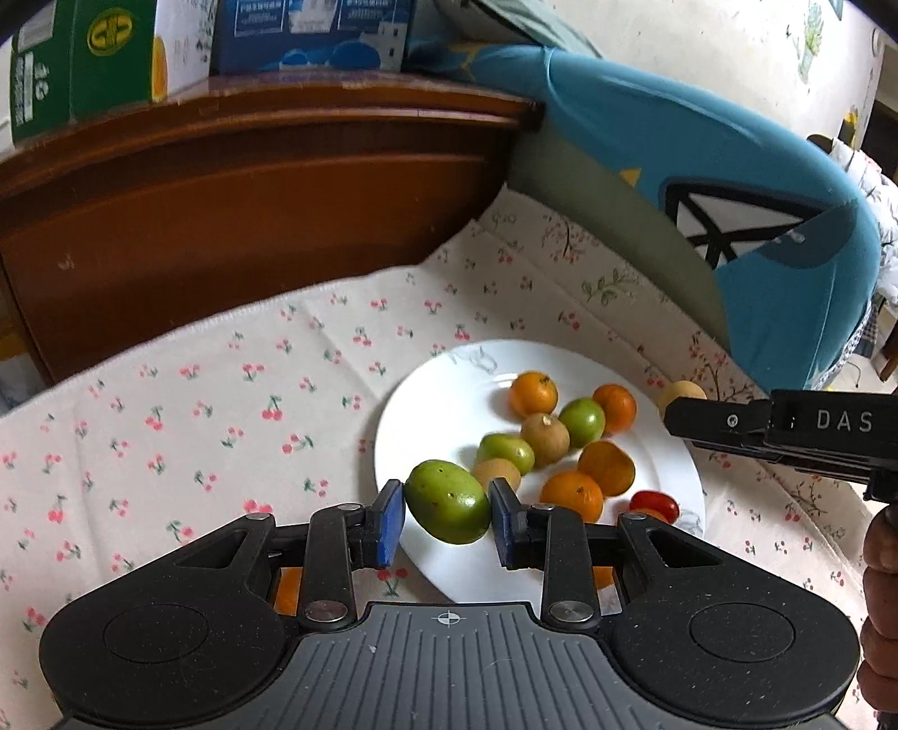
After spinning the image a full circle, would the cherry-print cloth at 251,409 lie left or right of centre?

left

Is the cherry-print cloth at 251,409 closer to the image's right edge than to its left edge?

no

